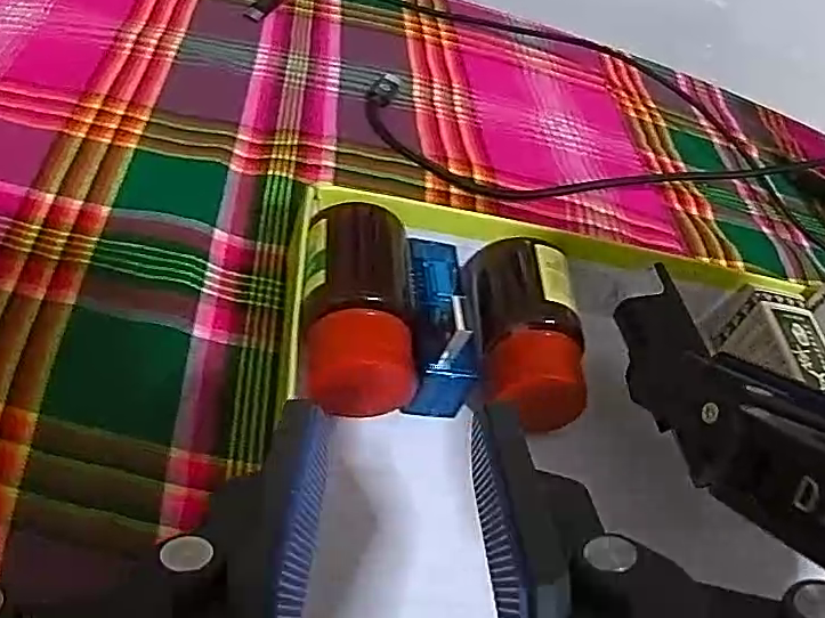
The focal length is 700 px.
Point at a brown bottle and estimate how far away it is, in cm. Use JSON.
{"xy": [520, 287], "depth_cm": 20.3}
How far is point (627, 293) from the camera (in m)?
0.243
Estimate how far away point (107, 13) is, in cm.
30.8
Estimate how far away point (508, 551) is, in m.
0.086
